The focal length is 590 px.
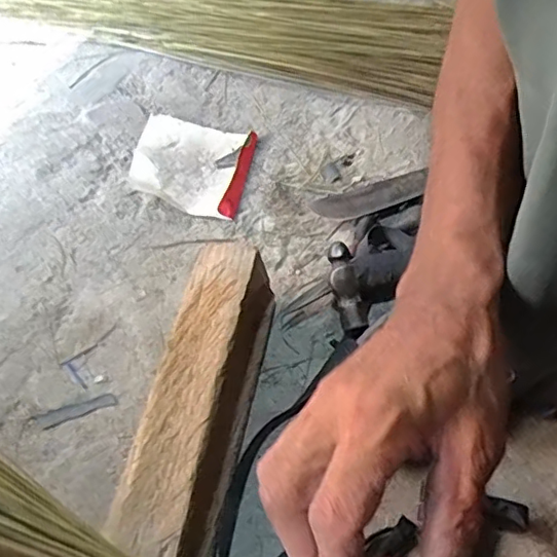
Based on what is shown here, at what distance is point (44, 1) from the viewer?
81.3cm

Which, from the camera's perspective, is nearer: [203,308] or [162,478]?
[162,478]

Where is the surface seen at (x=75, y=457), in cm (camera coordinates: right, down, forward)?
(-17.2, 15.2, 49.8)

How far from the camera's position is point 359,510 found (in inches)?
9.19

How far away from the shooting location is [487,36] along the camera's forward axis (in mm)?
331

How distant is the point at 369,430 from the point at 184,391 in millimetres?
218

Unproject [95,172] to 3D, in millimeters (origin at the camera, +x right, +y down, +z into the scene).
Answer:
(-210, -122, 672)

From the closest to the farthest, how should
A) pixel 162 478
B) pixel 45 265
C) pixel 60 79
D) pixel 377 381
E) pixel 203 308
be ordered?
pixel 377 381
pixel 162 478
pixel 203 308
pixel 45 265
pixel 60 79

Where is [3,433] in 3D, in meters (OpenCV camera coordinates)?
(-0.241, 0.135, 0.515)

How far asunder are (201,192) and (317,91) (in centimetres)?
20.9

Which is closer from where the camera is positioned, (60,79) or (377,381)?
(377,381)

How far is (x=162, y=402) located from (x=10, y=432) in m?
0.18

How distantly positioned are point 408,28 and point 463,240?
53.5 centimetres

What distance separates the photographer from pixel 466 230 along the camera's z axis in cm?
29.7

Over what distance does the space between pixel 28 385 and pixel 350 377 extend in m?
0.38

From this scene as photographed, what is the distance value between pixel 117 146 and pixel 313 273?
294mm

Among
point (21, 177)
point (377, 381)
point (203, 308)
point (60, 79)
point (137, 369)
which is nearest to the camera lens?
point (377, 381)

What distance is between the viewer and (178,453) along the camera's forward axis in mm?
405

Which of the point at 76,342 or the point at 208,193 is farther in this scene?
the point at 208,193

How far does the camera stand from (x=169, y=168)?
668 millimetres

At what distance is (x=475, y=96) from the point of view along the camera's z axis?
0.33 m

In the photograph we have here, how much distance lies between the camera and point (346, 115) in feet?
2.32

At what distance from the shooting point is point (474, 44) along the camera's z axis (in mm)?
338
